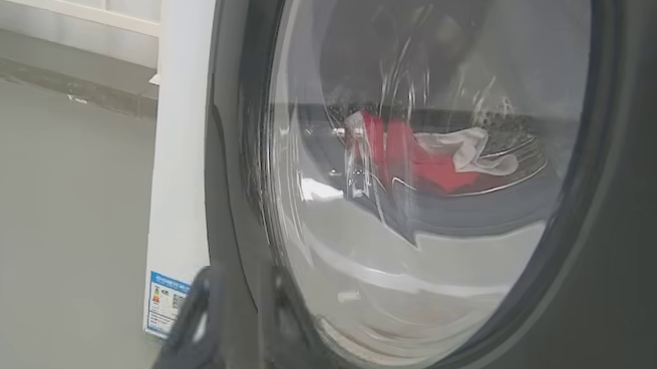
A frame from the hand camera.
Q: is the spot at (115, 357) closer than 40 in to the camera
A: yes
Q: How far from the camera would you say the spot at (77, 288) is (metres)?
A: around 0.666 m
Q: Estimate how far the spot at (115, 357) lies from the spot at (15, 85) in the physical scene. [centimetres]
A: around 89.5 cm
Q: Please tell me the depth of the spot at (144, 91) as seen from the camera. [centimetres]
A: around 113.1 cm
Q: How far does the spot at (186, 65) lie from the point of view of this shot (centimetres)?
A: around 48.2 cm
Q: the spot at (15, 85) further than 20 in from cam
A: yes
